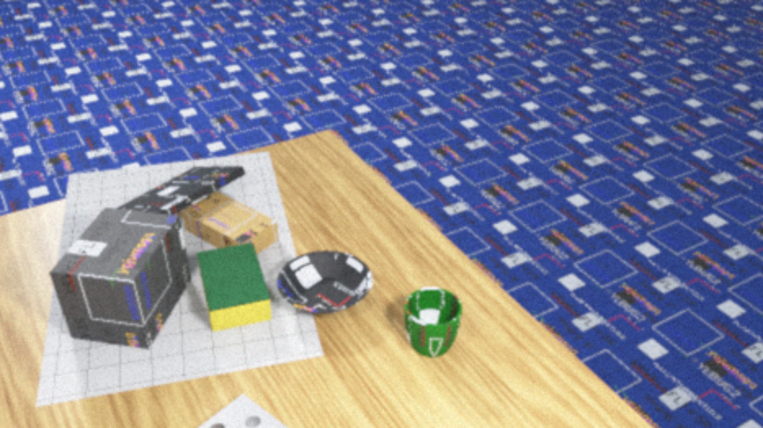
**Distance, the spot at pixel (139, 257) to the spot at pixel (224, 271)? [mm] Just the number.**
87

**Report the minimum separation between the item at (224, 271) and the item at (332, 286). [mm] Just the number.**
10

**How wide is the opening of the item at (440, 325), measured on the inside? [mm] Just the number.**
46

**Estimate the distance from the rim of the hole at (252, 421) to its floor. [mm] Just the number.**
8

